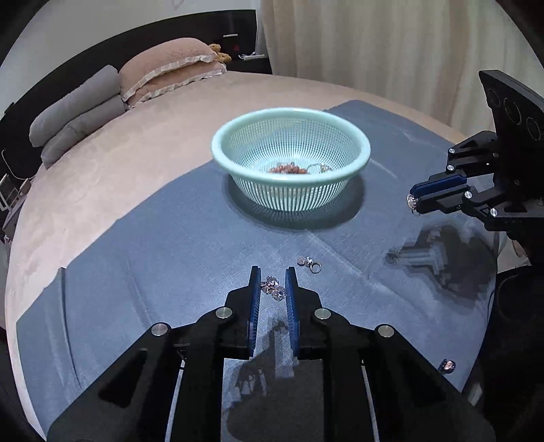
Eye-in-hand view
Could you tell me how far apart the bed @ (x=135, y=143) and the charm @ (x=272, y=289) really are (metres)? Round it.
0.56 metres
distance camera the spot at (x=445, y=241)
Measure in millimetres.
215 millimetres
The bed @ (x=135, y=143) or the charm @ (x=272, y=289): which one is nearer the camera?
the charm
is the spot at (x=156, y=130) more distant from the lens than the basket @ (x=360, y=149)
yes
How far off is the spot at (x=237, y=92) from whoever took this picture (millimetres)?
675 millimetres
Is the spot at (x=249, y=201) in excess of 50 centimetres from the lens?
no
